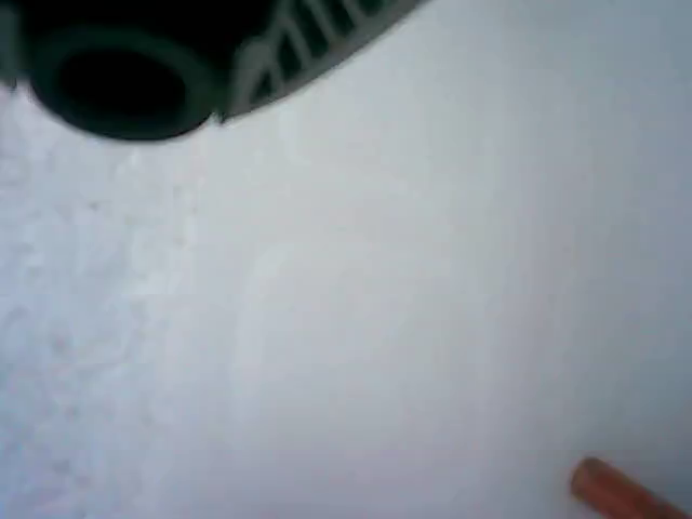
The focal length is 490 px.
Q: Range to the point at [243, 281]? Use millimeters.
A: approximately 249 millimeters
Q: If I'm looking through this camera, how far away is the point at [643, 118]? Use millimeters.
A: approximately 221 millimeters
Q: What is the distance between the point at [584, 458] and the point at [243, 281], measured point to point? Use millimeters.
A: approximately 206 millimeters
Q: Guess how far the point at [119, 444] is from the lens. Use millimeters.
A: approximately 276 millimeters
